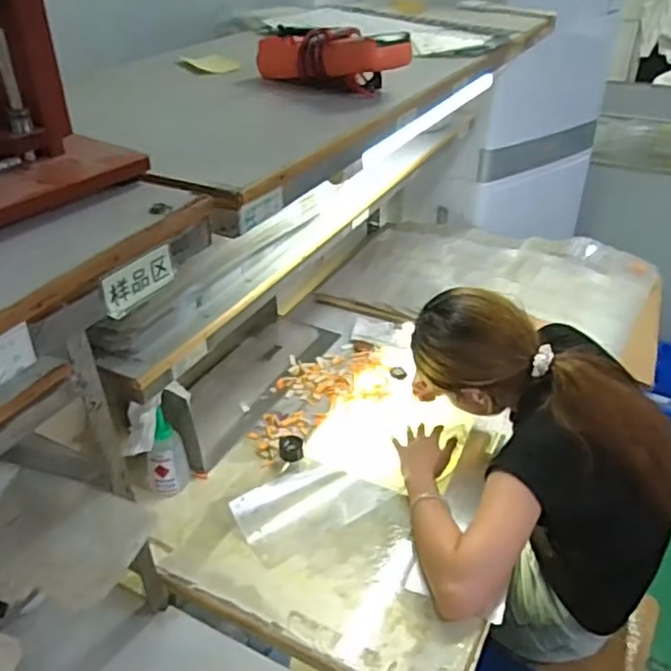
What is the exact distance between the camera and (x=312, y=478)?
1001mm

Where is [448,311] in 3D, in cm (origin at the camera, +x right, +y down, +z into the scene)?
(17.7, -3.7, 98.3)

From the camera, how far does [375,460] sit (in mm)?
1053

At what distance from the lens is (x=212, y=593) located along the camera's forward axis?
0.844 m

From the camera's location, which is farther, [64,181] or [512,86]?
[512,86]

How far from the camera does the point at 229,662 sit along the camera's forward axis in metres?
0.757

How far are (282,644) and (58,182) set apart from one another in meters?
0.640

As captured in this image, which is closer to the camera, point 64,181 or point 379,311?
point 64,181

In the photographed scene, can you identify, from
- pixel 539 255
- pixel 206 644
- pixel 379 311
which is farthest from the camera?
pixel 539 255

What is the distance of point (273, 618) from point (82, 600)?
0.293 m

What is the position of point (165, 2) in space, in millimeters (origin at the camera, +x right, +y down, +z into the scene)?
(-318, -625, 1179)

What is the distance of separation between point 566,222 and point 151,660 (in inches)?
71.34

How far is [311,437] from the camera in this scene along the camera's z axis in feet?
3.660

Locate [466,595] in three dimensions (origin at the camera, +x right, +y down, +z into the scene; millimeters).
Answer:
(168, 335, 809)

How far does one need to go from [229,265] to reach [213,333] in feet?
0.294

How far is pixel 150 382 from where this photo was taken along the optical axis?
68.3 cm

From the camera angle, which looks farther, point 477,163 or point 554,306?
point 477,163

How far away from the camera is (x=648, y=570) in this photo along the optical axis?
99.8 cm

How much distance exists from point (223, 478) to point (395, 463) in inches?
11.14

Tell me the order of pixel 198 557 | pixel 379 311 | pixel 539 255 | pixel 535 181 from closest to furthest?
1. pixel 198 557
2. pixel 379 311
3. pixel 539 255
4. pixel 535 181

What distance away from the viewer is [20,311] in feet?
1.025

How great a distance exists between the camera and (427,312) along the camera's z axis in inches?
39.34

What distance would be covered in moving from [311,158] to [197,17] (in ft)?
2.795
